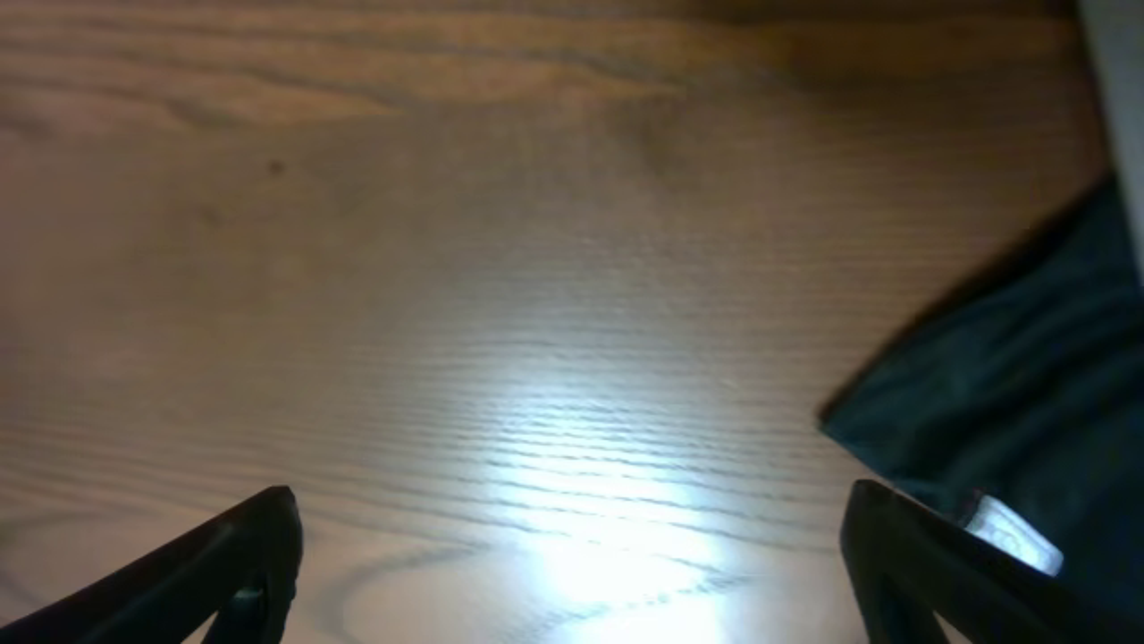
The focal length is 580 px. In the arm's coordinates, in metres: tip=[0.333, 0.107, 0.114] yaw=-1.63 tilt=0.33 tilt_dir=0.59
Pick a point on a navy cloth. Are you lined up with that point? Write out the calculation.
Navy cloth: at (991, 410)
Going straight down, the gripper lands at: (636, 361)
Gap right in the picture ~ 0.116 m
Gap up in the picture ~ -0.009 m
Picture right, in the arm's axes = (cos(yaw), sin(yaw)) = (cos(-1.63), sin(-1.63)) = (-0.059, -0.998)
Picture up, in the arm's axes = (-sin(yaw), cos(yaw)) = (0.998, -0.059)
Move = gap right * picture right + gap up * picture up = 0.116 * (-0.059, -0.998) + (-0.009) * (0.998, -0.059) = (-0.016, -0.115) m
New position = tip + move = (0.333, 0.107) + (-0.016, -0.115) = (0.317, -0.008) m
Length of the move = sqrt((-0.016)**2 + (-0.115)**2) = 0.116 m
Lined up (within 0.02 m)? 0.116 >= 0.02, so no
